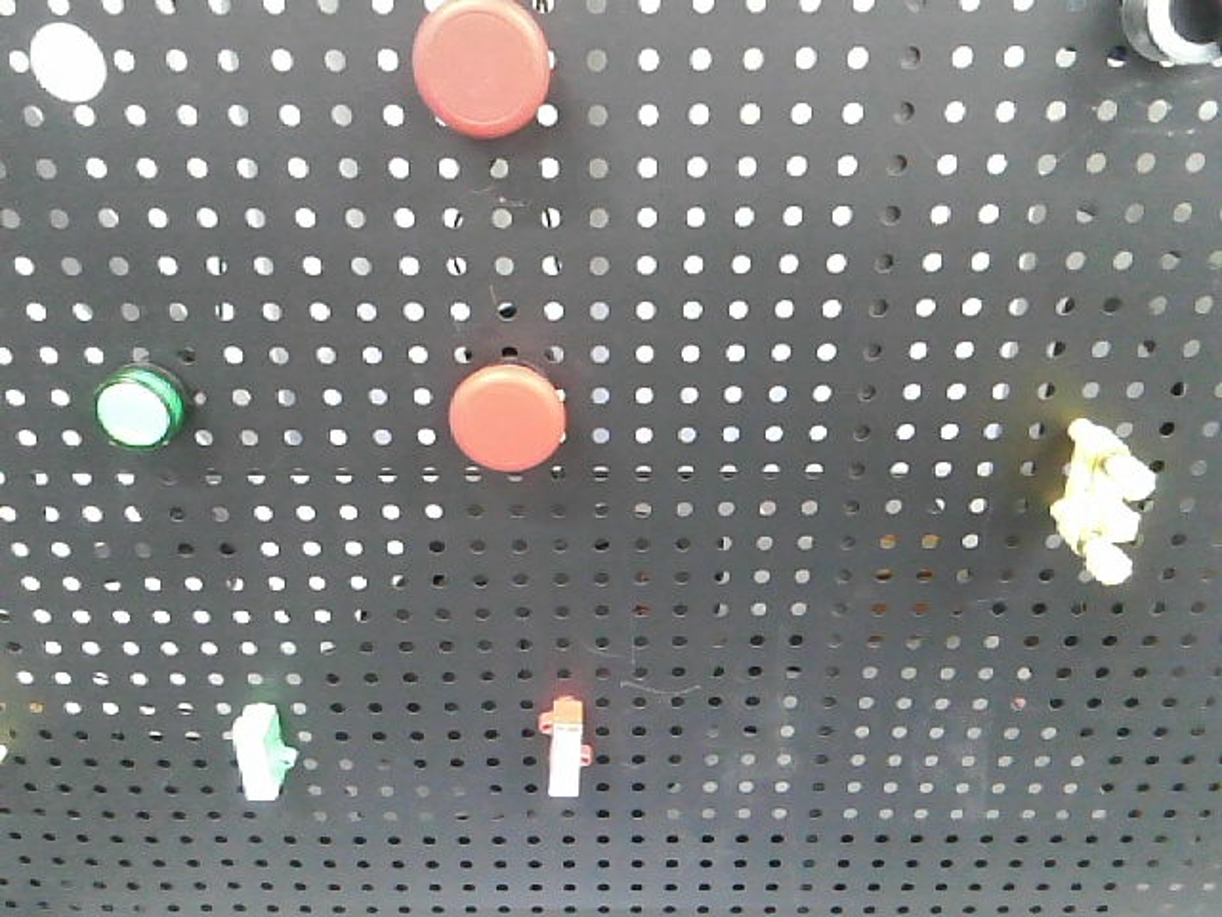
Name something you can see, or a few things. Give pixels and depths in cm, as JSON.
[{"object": "green round push button", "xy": [140, 407], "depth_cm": 32.2}, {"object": "black perforated pegboard panel", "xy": [487, 457], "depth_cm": 31.9}]
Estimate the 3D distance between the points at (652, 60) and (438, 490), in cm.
16.6
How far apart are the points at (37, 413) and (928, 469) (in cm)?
32.4
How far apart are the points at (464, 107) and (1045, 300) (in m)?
0.20
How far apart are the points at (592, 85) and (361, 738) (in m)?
0.28
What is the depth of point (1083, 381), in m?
0.33
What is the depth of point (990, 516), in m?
0.36
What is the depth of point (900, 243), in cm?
31.2
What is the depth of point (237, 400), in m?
0.33
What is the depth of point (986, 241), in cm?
31.3
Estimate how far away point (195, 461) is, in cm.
34.6
